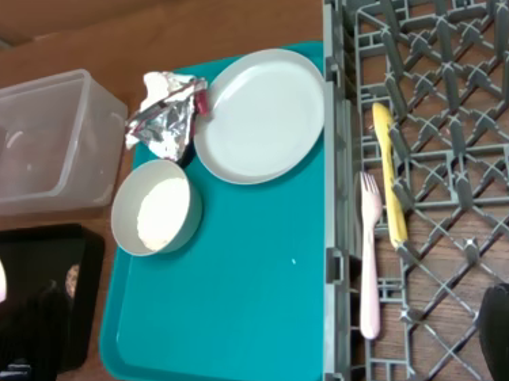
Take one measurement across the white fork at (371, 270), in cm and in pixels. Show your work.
Physical span ≈ 15.5 cm
Edges: (371, 175), (371, 338)
Span in the image = 338 − 175 = 163 px
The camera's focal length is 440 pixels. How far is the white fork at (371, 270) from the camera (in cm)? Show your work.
Distance = focal length × physical span / span in the image = 440 × 15.5 / 163 = 41.8 cm
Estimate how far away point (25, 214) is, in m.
0.700
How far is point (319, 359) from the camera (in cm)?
43.0
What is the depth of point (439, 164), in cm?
43.5
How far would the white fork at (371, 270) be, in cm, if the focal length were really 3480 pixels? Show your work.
Distance = focal length × physical span / span in the image = 3480 × 15.5 / 163 = 330.9 cm
